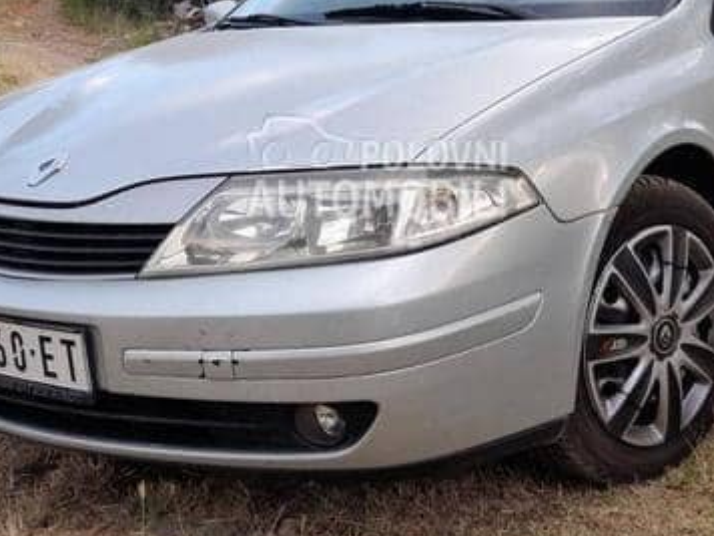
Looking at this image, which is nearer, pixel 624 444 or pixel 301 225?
pixel 301 225

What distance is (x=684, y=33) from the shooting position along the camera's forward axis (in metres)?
2.53

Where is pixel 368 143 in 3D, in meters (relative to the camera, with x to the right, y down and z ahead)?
(0.02, -0.23, 2.02)

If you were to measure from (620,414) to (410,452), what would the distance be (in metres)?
0.60

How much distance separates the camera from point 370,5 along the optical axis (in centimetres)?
296

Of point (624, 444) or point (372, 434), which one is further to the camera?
point (624, 444)

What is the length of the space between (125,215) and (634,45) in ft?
3.80

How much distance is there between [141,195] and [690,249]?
123cm

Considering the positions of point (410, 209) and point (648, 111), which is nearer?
point (410, 209)

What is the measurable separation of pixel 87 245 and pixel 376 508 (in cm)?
86

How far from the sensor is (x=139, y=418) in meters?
2.10

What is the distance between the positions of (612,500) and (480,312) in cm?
67

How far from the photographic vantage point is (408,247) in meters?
1.93

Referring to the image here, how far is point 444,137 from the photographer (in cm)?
200

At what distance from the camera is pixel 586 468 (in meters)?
2.33

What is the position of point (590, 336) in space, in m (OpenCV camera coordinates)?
(0.47, 0.14, 2.26)

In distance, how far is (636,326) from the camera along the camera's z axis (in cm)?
236

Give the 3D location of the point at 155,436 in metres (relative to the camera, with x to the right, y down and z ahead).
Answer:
(-0.37, 0.31, 2.11)

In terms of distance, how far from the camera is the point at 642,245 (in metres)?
2.37

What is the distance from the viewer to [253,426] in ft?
6.69

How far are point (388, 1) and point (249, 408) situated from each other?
1.38 m
